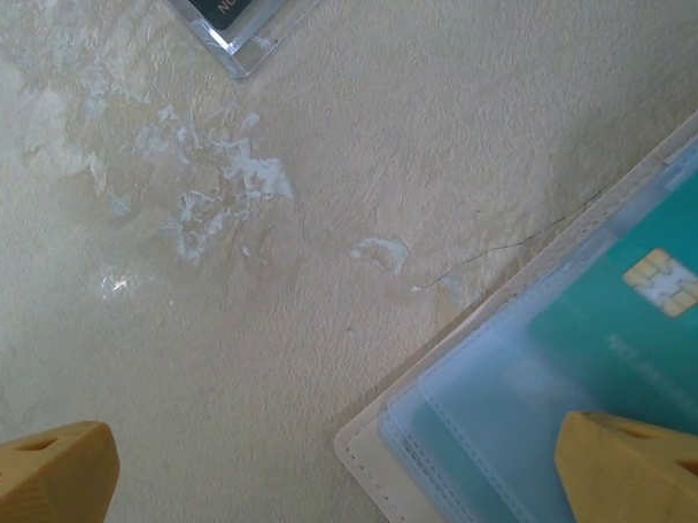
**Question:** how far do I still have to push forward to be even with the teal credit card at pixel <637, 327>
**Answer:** 1.2 cm

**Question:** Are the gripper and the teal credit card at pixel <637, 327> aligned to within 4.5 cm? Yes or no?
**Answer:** no

